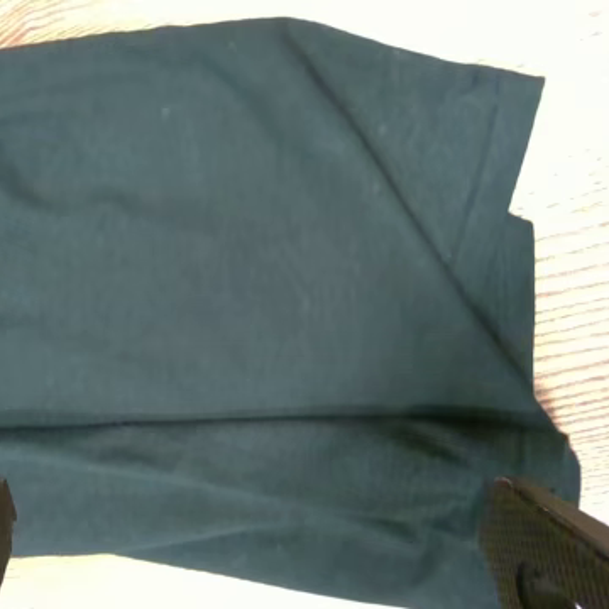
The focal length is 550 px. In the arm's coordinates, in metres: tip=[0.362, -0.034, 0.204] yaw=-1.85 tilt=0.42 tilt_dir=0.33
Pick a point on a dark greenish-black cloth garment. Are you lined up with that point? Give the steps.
Dark greenish-black cloth garment: at (120, 264)
Going straight down, the gripper lands at: (346, 334)
Error right in the image ≈ -0.135 m
Error up in the image ≈ 0.037 m
Image right, in the arm's axes = (cos(yaw), sin(yaw)) = (cos(-1.85), sin(-1.85)) = (-0.276, -0.961)
Image up, in the arm's axes = (-sin(yaw), cos(yaw)) = (0.961, -0.276)
Move = error right × image right + error up × image up = -0.135 × (-0.276, -0.961) + 0.037 × (0.961, -0.276) = (0.073, 0.120) m
Target = tip + move = (0.362, -0.034) + (0.073, 0.120) = (0.435, 0.086) m
Distance to move = √(0.073² + 0.120²) = 0.140 m
Lined up (within 0.02 m)? 0.140 ≥ 0.02, so no
